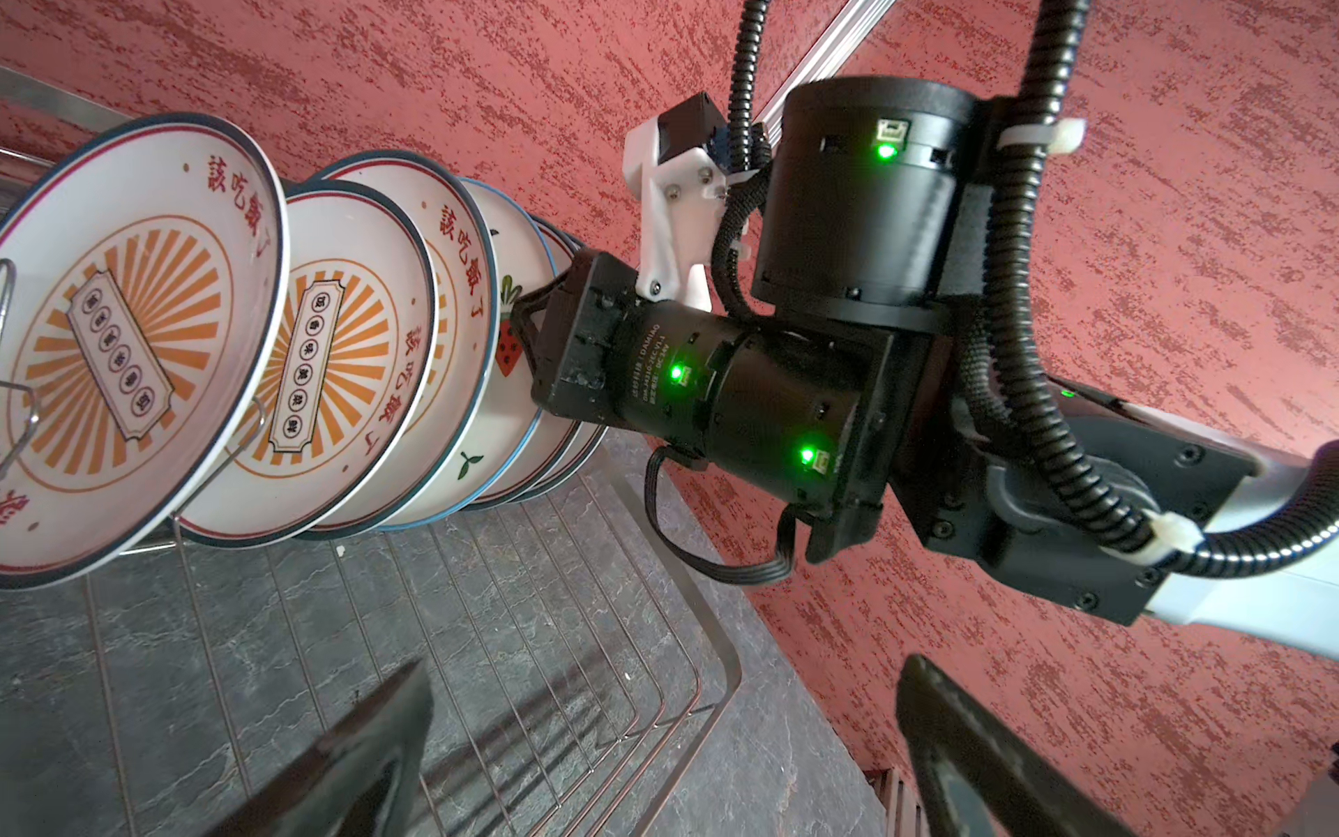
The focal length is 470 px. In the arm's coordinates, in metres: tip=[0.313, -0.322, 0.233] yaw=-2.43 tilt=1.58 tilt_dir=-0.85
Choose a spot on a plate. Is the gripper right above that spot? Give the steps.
Plate: pixel (146, 236)
Where the gripper would land: below the picture
Offset right in the picture: about -0.207 m
Offset up in the picture: about 0.156 m
Picture right, in the arm's axes = (cos(yaw), sin(yaw)) = (cos(-2.43), sin(-2.43)) = (-0.757, -0.653)
Picture up, in the arm's axes = (-sin(yaw), cos(yaw)) = (0.653, -0.757)
Move = offset right * picture right + offset up * picture up = -0.207 * (-0.757, -0.653) + 0.156 * (0.653, -0.757) = (0.259, 0.017) m
Goal = tip + move = (0.313, -0.322) + (0.259, 0.017) = (0.572, -0.305) m
Length of the move = sqrt(0.259^2 + 0.017^2) = 0.260 m
Lined up (within 0.02 m)? 0.260 >= 0.02, so no
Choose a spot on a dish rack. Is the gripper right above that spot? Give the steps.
Dish rack: pixel (565, 768)
Where the gripper would land: below the picture
Offset right in the picture: about 0.113 m
Offset up in the picture: about 0.119 m
Picture right, in the arm's axes = (cos(yaw), sin(yaw)) = (cos(-2.43), sin(-2.43)) = (-0.757, -0.653)
Picture up, in the arm's axes = (-sin(yaw), cos(yaw)) = (0.653, -0.757)
Move = offset right * picture right + offset up * picture up = 0.113 * (-0.757, -0.653) + 0.119 * (0.653, -0.757) = (-0.008, -0.164) m
Goal = tip + move = (0.313, -0.322) + (-0.008, -0.164) = (0.305, -0.486) m
Length of the move = sqrt((-0.008)^2 + (-0.164)^2) = 0.164 m
Lined up (within 0.02 m)? 0.164 >= 0.02, so no
